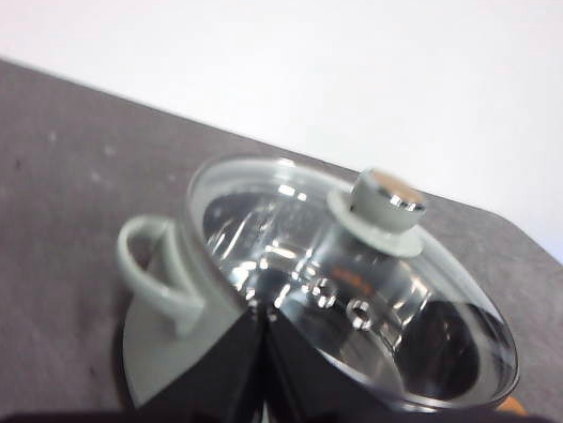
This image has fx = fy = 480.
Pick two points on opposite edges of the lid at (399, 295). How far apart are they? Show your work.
Real size ≈ 23.8 cm
Endpoints: (218, 160), (515, 381)
Size in pixels = sqrt((515 - 218)^2 + (381 - 160)^2) = 370 px
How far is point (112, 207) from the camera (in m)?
0.500
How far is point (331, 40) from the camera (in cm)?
78.6
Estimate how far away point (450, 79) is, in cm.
89.6
